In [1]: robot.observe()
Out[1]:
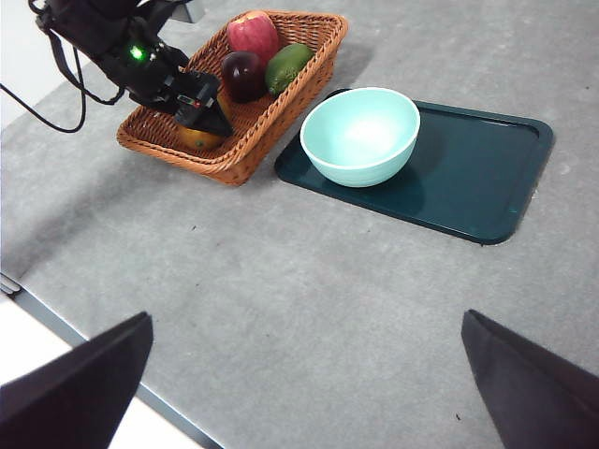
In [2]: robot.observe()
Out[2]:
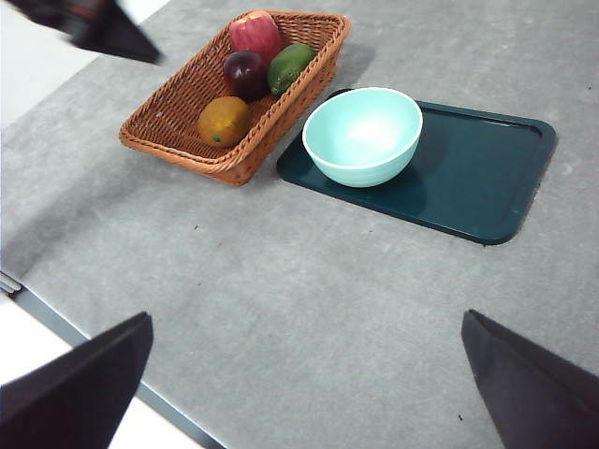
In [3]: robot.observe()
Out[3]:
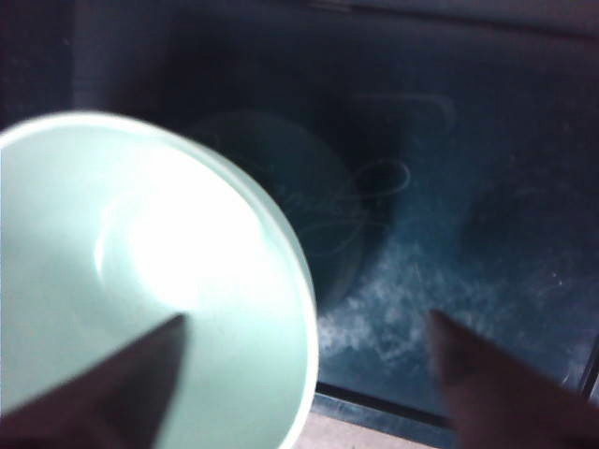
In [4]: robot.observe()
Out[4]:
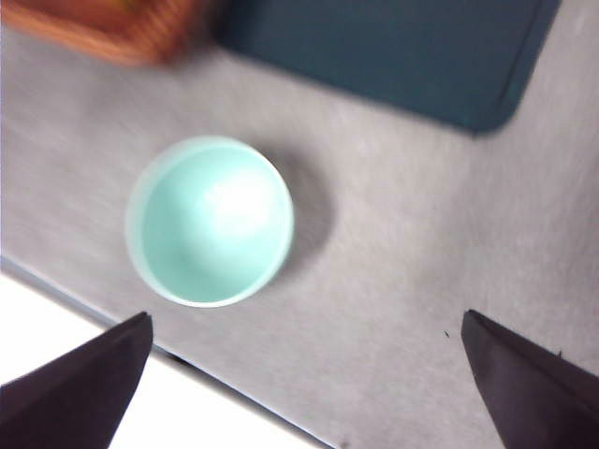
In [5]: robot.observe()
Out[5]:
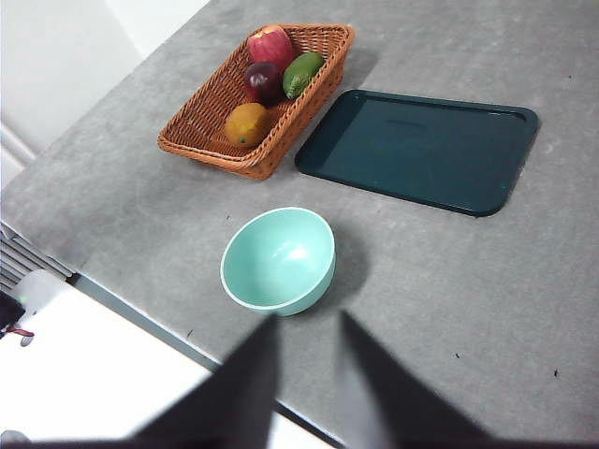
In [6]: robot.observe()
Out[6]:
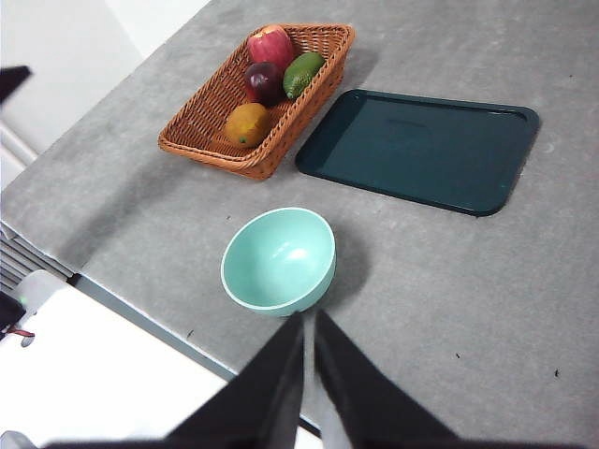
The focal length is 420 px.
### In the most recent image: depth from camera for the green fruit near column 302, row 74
roughly 59.0 centimeters

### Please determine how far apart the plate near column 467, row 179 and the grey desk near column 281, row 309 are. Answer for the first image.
roughly 22.2 centimeters

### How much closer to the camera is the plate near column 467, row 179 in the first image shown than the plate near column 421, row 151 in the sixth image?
9.0 centimeters

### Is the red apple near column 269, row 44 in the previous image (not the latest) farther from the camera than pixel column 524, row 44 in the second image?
yes

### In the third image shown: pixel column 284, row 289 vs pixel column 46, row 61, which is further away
pixel column 46, row 61

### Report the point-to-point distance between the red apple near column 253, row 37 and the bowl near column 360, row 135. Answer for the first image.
roughly 21.8 centimeters

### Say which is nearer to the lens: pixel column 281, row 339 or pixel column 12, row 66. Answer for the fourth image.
pixel column 281, row 339

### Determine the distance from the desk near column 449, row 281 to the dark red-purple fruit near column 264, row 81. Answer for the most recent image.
roughly 38.1 centimeters

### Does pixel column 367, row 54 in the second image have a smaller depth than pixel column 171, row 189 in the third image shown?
no

